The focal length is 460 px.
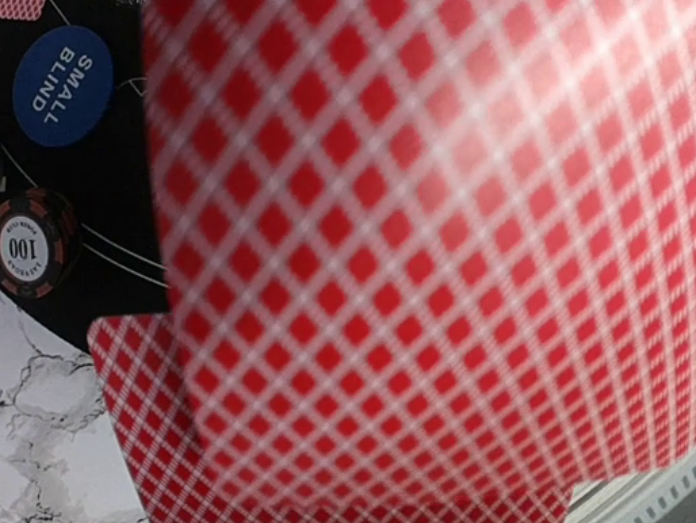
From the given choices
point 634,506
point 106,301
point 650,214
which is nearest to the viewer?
point 650,214

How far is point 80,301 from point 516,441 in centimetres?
18.3

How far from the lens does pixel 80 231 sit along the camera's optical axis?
0.163 m

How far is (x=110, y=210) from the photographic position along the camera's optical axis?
163mm

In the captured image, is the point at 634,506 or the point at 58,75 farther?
the point at 634,506

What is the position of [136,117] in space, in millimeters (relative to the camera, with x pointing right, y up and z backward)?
(-80, 55, -155)

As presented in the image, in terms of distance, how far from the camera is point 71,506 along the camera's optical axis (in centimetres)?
20.1

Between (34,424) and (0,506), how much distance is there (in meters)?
0.090

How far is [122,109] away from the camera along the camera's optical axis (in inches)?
6.05

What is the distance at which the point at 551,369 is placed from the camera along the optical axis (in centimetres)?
4.1

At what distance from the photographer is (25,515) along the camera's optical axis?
0.665ft

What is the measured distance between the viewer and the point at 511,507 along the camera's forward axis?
0.049 meters

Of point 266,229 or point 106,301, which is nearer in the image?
point 266,229

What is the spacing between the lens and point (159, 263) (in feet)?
0.555

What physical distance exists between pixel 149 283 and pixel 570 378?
16.5 cm

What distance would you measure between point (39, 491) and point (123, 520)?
2.15 inches

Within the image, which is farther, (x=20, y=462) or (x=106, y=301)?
(x=20, y=462)

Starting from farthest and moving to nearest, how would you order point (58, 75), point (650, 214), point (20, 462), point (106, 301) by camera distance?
point (20, 462) → point (106, 301) → point (58, 75) → point (650, 214)

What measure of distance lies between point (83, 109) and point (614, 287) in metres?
0.179

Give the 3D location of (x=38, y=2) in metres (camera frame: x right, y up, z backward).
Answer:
(-0.128, 0.108, -0.139)

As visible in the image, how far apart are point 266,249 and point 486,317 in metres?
0.020

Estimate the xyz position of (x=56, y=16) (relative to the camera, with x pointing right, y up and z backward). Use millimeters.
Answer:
(-118, 100, -142)

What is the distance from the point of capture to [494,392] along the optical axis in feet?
0.137
